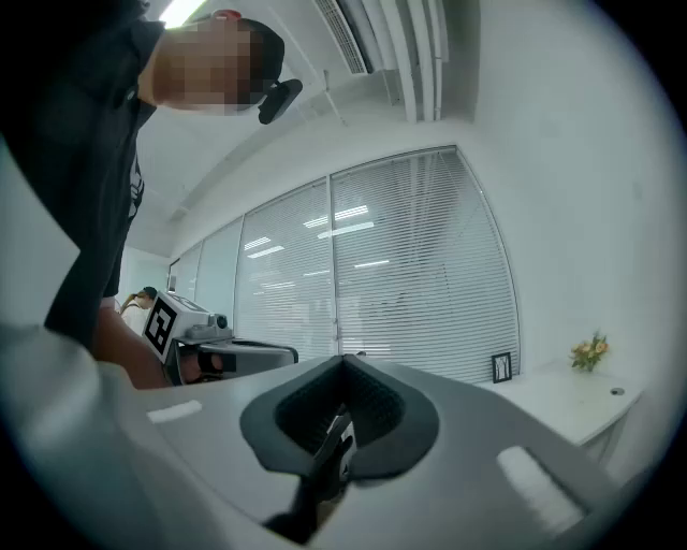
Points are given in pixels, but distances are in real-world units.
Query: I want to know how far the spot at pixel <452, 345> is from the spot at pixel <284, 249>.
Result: 138cm
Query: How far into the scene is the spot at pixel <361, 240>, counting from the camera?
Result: 110cm
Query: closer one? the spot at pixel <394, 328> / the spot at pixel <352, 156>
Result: the spot at pixel <394, 328>
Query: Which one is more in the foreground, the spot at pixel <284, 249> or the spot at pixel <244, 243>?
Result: the spot at pixel <284, 249>
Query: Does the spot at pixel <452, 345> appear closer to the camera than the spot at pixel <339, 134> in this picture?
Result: yes
